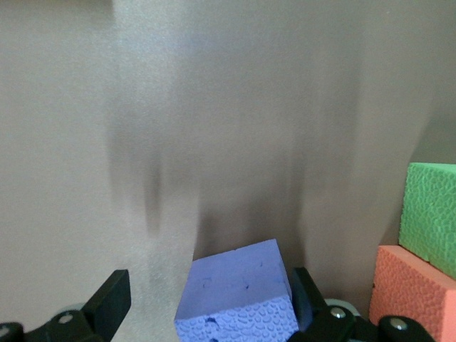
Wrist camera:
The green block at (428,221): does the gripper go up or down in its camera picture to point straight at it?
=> up
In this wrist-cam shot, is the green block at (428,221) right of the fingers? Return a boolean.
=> True
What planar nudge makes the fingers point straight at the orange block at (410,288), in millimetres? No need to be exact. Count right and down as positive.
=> (121, 12)
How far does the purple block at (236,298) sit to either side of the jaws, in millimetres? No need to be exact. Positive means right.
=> 14
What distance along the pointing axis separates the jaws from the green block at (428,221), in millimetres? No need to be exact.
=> 10
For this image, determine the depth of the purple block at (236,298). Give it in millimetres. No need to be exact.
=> 135
